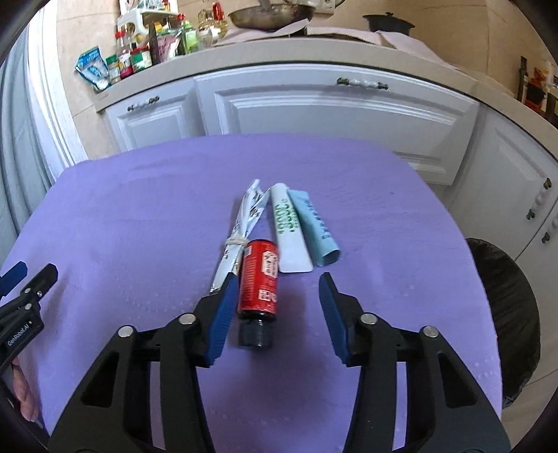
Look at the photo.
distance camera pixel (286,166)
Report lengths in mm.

250 millimeters

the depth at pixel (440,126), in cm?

41.9 centimeters

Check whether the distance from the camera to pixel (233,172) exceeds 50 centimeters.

nope

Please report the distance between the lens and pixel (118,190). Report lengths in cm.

25.4 centimeters

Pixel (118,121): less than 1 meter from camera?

yep

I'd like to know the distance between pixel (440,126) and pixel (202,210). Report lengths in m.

0.617 meters

